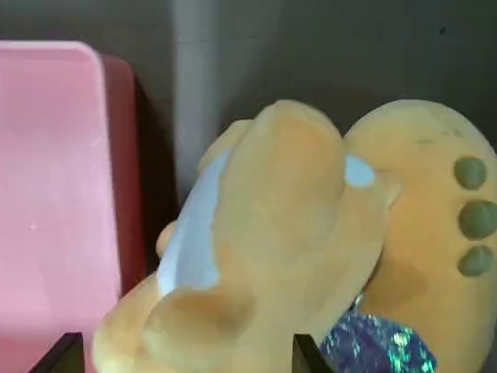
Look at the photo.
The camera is 30.3 centimetres above the table.
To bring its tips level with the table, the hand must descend 18.3 centimetres.
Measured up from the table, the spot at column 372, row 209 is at 12.9 centimetres.
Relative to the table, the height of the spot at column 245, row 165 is 15.9 centimetres.
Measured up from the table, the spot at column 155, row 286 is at 12.3 centimetres.
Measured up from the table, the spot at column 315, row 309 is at 15.8 centimetres.
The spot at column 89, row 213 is 0.0 centimetres above the table.
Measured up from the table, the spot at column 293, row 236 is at 16.7 centimetres.
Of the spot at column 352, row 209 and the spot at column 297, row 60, the spot at column 352, row 209 is higher.
